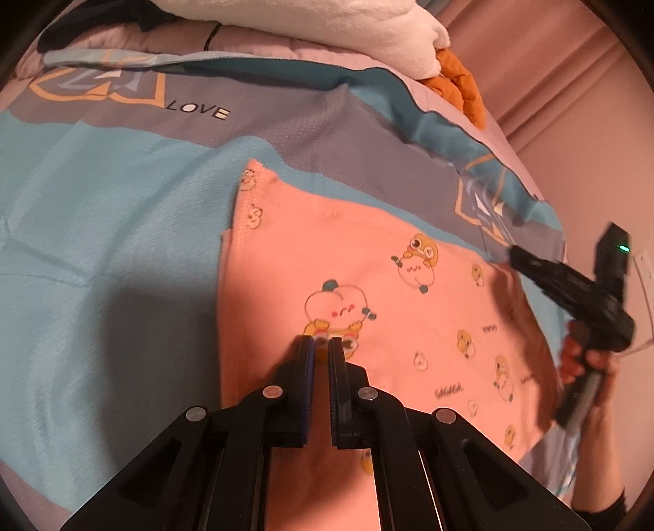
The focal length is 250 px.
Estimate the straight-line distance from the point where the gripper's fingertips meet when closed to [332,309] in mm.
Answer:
19

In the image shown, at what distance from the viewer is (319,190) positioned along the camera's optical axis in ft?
0.598

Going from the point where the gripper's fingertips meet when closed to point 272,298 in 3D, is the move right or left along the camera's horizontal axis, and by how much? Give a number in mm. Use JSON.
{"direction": "left", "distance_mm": 28}

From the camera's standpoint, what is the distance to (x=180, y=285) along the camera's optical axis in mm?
110

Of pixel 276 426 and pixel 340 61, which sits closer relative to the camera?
pixel 276 426

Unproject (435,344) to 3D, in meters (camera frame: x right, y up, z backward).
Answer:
(0.080, -0.050, -0.168)

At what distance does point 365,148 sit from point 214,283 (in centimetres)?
21.2

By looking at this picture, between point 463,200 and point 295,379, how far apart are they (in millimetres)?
341

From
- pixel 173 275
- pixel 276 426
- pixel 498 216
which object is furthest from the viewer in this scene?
pixel 498 216

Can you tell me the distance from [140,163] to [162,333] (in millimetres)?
117

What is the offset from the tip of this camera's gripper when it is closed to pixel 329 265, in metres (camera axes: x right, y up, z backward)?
(0.002, 0.042, -0.020)

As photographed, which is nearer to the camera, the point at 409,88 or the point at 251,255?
the point at 251,255

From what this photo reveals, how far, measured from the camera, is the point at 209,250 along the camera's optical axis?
124mm

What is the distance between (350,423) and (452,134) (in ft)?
1.277

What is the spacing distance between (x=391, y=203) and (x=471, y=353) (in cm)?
15.4

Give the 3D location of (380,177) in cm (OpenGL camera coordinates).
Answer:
(5.3, 9.9, -23.2)

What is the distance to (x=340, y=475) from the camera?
97mm

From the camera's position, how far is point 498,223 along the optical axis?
0.366 m

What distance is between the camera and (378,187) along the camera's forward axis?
0.223 metres

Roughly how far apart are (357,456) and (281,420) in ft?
0.210

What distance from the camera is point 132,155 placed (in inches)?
4.79

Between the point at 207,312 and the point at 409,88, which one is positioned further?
the point at 409,88

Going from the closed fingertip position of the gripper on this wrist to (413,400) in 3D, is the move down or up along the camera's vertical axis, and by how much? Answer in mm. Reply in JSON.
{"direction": "down", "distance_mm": 43}

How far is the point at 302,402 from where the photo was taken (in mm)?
77

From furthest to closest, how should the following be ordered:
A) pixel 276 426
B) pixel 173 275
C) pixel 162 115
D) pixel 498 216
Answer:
pixel 498 216 > pixel 162 115 > pixel 173 275 > pixel 276 426

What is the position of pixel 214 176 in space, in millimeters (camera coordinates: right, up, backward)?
(-73, 66, -142)

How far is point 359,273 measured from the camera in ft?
0.521
